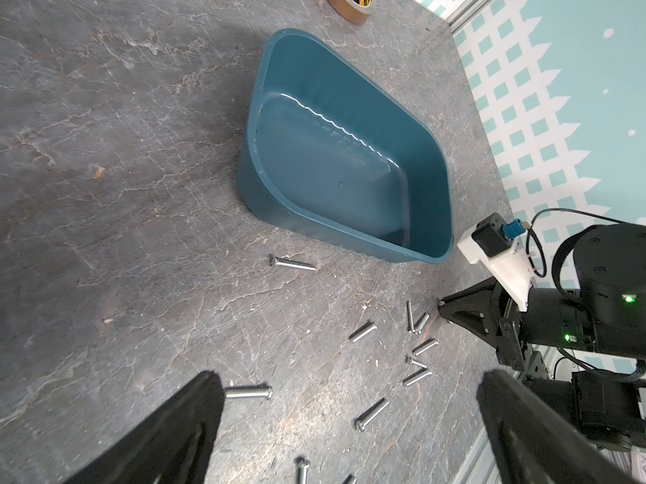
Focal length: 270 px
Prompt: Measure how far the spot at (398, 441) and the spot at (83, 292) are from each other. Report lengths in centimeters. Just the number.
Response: 28.7

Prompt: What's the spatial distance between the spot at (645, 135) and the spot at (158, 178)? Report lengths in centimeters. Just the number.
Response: 78.7

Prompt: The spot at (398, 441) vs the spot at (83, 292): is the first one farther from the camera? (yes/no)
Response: Yes.

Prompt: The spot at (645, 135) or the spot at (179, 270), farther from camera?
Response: spot at (645, 135)

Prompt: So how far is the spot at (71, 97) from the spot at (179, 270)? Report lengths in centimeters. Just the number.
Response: 12.3

